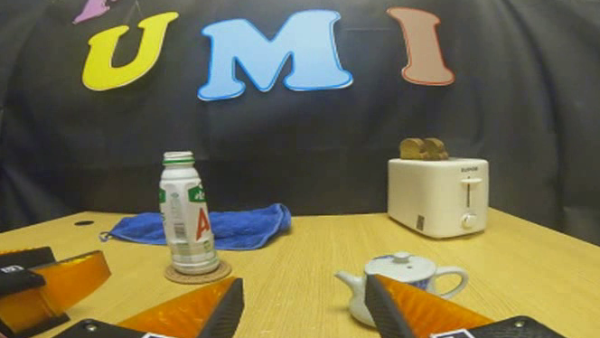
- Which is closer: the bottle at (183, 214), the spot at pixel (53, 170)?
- It looks like the bottle at (183, 214) is nearer.
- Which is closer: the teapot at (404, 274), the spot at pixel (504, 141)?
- It looks like the teapot at (404, 274) is nearer.
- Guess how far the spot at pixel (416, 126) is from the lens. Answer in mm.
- Somewhere near 639mm.
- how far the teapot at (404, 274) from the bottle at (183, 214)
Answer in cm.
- roughly 24.6cm
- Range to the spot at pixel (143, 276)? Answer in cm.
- About 29.4cm from the camera.
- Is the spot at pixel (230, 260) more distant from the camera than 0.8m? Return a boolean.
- False
